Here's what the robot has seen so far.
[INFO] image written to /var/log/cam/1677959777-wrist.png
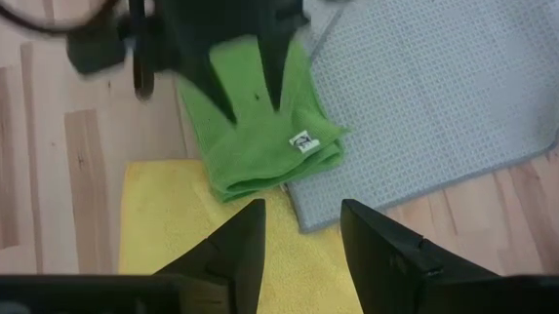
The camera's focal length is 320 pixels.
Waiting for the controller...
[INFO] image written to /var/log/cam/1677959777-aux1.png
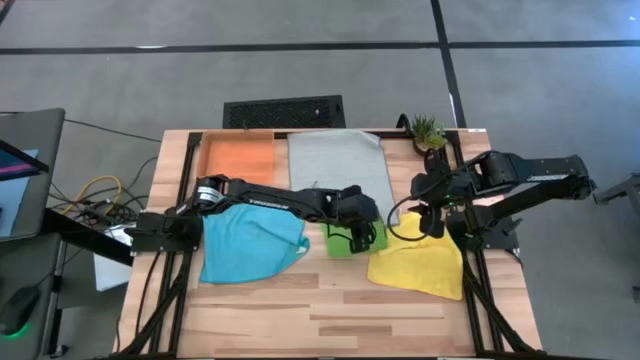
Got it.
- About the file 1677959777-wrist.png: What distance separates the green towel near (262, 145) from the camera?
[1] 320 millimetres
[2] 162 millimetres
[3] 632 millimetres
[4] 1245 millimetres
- 1
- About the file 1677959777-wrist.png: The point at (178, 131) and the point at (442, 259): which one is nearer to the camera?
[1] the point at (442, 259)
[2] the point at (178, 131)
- 1
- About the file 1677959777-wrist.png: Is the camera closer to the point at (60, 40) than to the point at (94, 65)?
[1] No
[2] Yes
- 1
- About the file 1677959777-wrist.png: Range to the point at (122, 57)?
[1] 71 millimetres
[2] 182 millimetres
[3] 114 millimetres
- 2
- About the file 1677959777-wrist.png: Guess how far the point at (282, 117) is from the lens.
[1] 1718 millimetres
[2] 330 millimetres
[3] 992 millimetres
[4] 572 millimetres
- 2
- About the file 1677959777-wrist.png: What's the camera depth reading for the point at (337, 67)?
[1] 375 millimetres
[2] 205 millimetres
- 1
